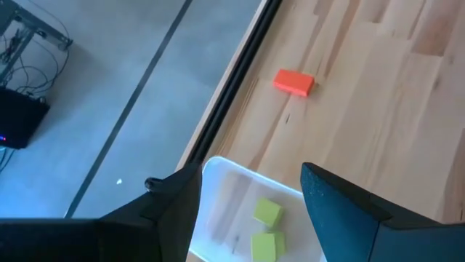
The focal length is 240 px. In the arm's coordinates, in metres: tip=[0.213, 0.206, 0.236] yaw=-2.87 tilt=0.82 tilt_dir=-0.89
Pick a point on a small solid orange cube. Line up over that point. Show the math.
Small solid orange cube: pixel (294, 82)
Spot straight below the gripper: (313, 209)
Offset right in the image ≈ -0.003 m
Offset up in the image ≈ 0.195 m
Image right, in the arm's axes = (cos(yaw), sin(yaw)) = (cos(-2.87), sin(-2.87)) = (-0.963, -0.268)
Image up, in the arm's axes = (-sin(yaw), cos(yaw)) = (0.268, -0.963)
Move = offset right × image right + offset up × image up = -0.003 × (-0.963, -0.268) + 0.195 × (0.268, -0.963) = (0.055, -0.187) m
New position = tip + move = (0.213, 0.206) + (0.055, -0.187) = (0.268, 0.019) m
Length of the move = √(0.055² + (-0.187)²) = 0.195 m
Lined up before the move (within 0.02 m)? 0.195 ≥ 0.02, so no
